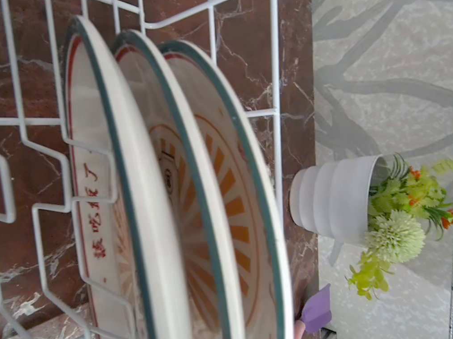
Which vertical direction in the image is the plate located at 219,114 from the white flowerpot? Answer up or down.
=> up
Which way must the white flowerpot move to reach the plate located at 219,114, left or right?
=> left
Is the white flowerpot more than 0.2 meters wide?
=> no
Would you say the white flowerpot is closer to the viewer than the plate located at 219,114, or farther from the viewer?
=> farther
